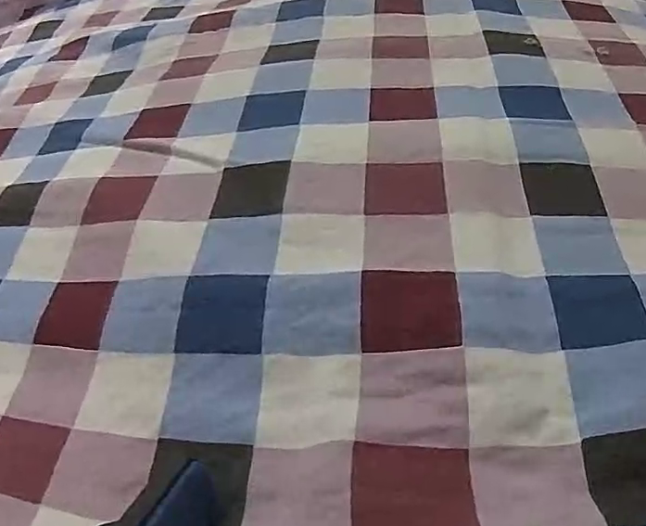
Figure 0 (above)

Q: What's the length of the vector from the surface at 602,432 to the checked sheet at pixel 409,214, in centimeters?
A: 8.4 centimetres
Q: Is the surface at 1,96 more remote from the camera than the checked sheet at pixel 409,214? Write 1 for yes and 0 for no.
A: 1
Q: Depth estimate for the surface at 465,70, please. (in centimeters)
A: Estimated at 22.2 centimetres.
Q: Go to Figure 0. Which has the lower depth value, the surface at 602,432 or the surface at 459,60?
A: Going with the surface at 602,432.
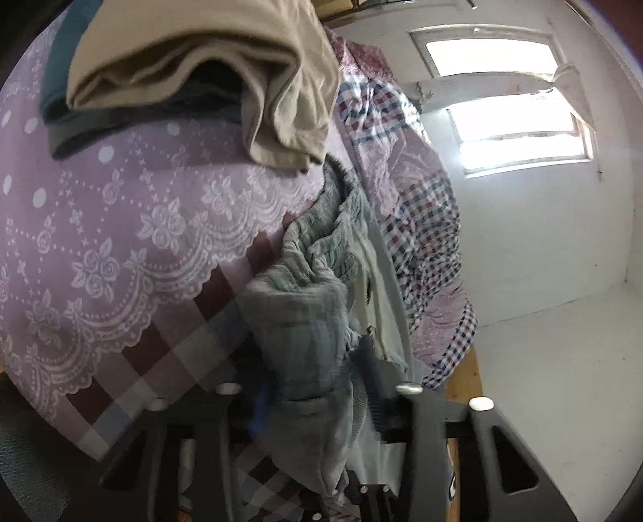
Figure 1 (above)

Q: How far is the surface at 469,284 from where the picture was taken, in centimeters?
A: I'd say 150.2 centimetres.
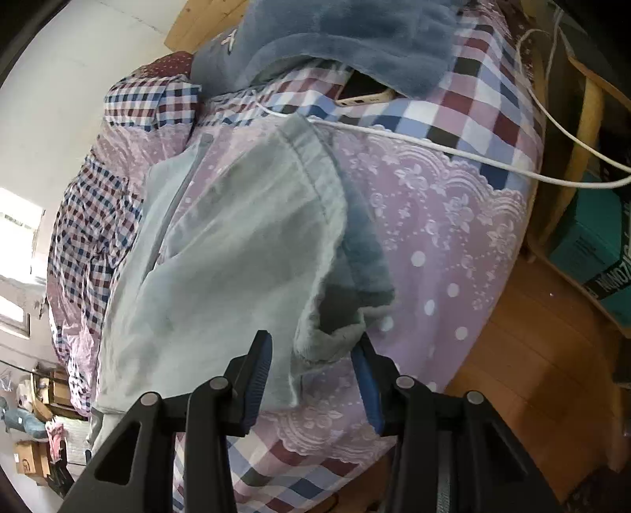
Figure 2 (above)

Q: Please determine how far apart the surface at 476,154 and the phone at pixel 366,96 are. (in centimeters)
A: I'd say 11.8 centimetres.
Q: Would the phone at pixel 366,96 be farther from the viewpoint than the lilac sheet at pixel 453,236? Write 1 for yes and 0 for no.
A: 1
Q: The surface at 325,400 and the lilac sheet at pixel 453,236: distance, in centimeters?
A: About 13.5 centimetres.
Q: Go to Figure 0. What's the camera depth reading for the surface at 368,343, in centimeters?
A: Roughly 13.8 centimetres.
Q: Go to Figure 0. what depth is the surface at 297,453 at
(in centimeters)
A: Somewhere near 12.0 centimetres.
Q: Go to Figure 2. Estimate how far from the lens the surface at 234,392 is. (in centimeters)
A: I'd say 7.1 centimetres.
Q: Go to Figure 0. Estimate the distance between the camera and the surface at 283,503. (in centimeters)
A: That's 11.2 centimetres.
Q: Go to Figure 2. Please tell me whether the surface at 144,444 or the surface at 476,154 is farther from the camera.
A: The surface at 476,154 is the farther one.
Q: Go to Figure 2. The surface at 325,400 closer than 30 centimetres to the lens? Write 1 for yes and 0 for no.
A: 1
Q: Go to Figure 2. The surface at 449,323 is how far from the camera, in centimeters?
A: Looks like 13.6 centimetres.
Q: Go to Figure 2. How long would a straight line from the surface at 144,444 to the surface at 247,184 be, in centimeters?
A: Just about 20.6 centimetres.
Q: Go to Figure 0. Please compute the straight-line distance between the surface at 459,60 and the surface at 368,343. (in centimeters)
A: Best guess: 14.6 centimetres.
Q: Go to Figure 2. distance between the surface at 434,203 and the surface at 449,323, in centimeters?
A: About 7.8 centimetres.
